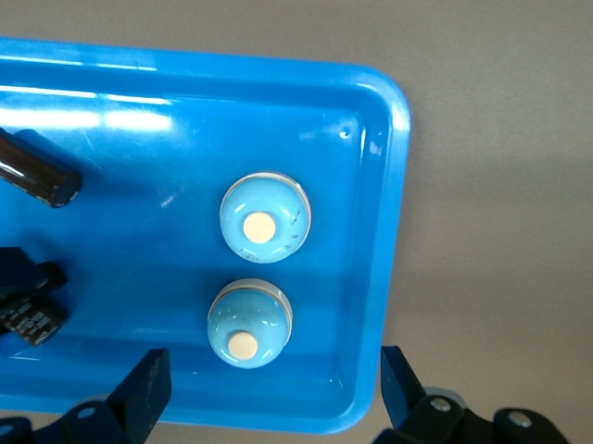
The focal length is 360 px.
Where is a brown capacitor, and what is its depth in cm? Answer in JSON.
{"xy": [46, 178], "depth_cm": 23.8}
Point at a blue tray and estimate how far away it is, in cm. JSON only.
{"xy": [161, 129], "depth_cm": 25.3}
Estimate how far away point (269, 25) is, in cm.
23.9
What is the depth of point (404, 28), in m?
0.238
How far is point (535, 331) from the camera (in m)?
0.284
